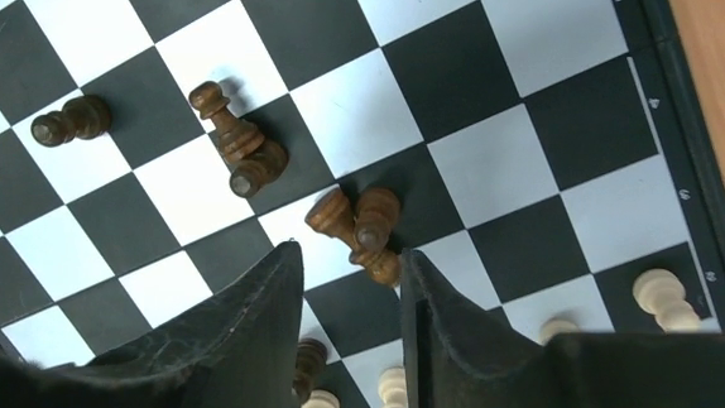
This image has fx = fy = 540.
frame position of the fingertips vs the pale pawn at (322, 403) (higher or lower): higher
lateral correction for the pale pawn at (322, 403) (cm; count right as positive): -1.5
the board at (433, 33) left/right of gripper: right
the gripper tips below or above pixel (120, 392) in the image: above
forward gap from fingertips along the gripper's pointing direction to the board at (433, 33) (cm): 7.2
